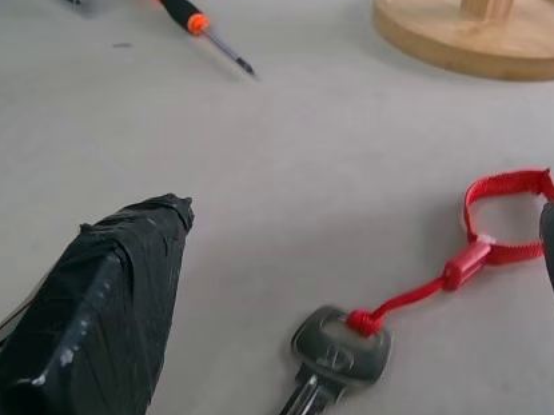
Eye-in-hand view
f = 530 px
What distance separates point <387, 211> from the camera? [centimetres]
18.7 cm

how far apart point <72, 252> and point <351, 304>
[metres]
0.100 m

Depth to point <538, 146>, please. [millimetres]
216 mm

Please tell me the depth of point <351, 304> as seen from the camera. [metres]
0.159 m

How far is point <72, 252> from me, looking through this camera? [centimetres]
7.5 cm

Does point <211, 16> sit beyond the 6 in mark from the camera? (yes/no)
yes

